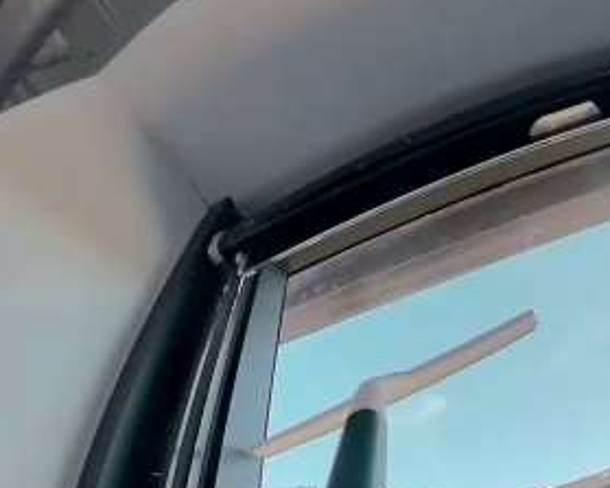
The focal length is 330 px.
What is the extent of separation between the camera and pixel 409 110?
428 mm

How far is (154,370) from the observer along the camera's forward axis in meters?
0.267

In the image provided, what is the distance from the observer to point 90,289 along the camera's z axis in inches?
11.87

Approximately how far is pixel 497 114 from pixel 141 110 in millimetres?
439

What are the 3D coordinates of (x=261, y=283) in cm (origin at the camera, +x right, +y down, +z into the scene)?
(-5.4, 4.6, 40.6)

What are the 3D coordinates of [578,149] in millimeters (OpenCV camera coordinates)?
(318, -135, 335)

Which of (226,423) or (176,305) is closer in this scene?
(226,423)

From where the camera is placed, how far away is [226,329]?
31.8cm

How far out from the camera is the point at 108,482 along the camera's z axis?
18.0 centimetres

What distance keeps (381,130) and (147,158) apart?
0.314 meters

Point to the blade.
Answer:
(394, 386)

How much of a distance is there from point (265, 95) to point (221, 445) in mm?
407

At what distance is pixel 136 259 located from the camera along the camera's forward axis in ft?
1.208

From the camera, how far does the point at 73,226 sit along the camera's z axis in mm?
320

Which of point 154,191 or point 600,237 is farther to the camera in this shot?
point 154,191

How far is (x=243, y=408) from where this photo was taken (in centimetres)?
27.3

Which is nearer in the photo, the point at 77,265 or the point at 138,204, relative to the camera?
the point at 77,265

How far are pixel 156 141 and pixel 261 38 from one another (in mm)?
200
